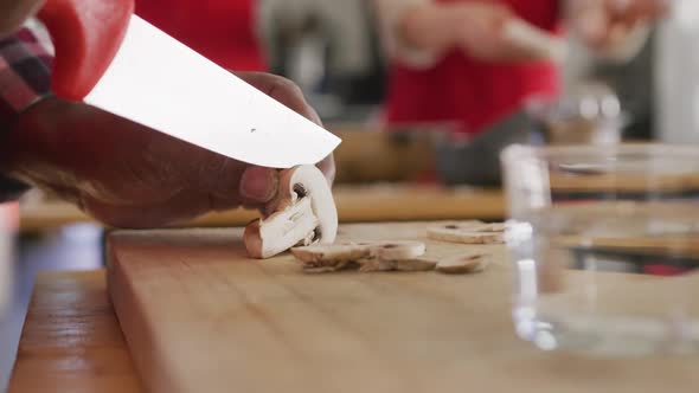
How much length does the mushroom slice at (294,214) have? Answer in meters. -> ~0.053 meters
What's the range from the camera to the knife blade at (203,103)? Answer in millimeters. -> ~693 millimeters
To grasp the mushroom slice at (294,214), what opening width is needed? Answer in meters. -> ~0.033 meters
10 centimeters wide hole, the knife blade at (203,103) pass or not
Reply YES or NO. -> YES
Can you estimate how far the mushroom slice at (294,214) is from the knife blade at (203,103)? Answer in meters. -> ~0.086 meters
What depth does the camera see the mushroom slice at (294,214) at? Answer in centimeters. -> ~74.7 centimeters
